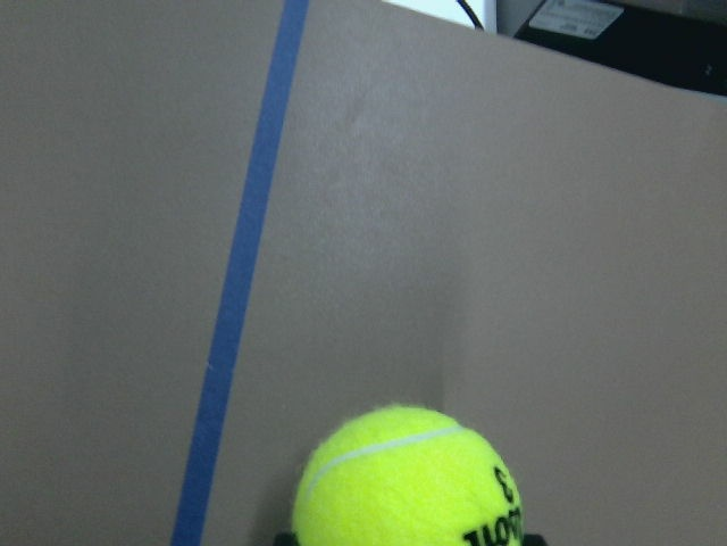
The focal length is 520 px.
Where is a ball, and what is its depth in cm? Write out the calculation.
Position in the image: (402, 477)
Opposite edges: (302, 475), (511, 475)
Size in pixels = 511 - 302 = 209 px
True size: about 6.0 cm
Depth = focal length * true size / size in pixels = 520 * 6.0 / 209 = 14.9 cm
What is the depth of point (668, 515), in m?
0.231
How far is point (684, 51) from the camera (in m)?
0.346
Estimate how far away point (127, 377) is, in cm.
19.3
